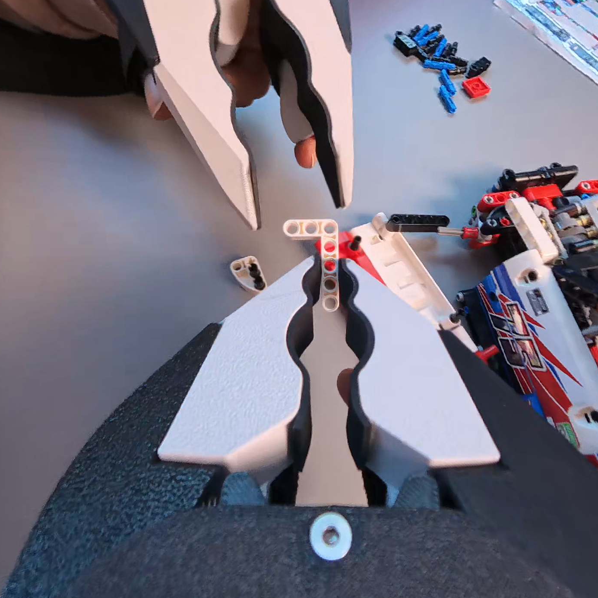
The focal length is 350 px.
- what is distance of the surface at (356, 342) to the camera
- approx. 10.6 centimetres
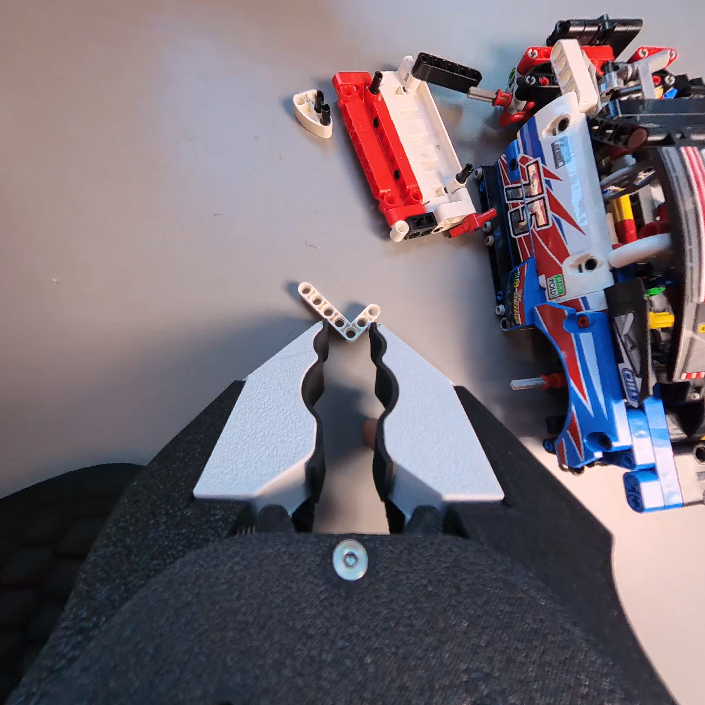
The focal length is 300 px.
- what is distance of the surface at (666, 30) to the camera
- approx. 19.7 centimetres
